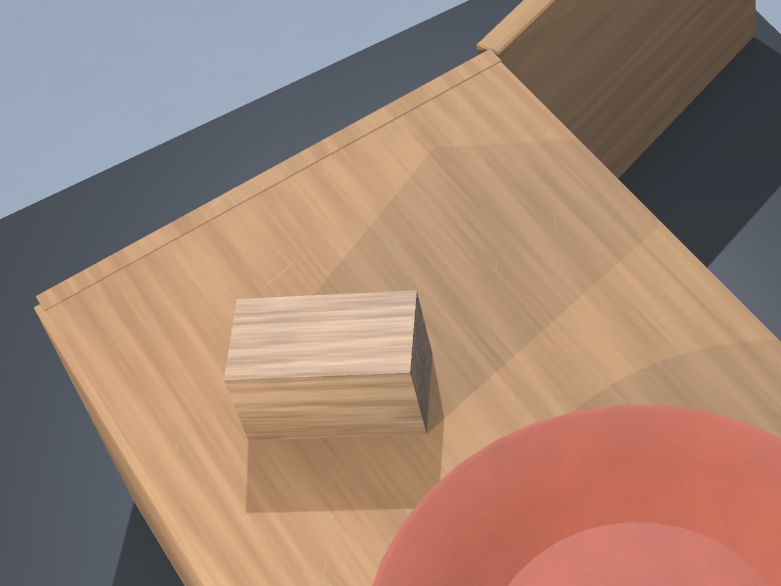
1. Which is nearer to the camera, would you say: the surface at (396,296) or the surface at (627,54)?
The surface at (396,296).
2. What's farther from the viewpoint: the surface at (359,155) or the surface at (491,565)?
The surface at (359,155).
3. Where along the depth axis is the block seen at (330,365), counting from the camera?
About 72.5 centimeters.
